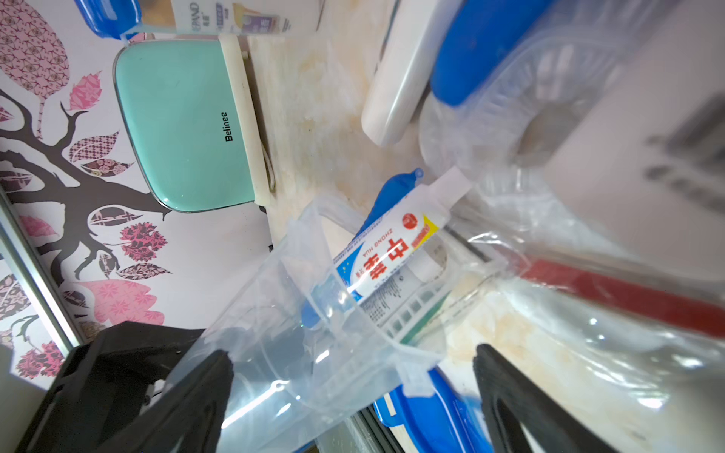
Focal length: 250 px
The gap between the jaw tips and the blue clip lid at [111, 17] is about 21.3 centimetres.
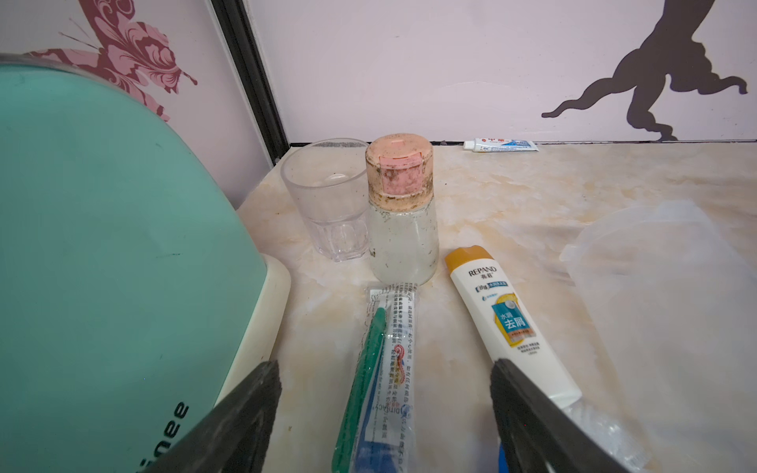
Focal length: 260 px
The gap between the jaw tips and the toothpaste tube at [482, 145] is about 37.4 centimetres.
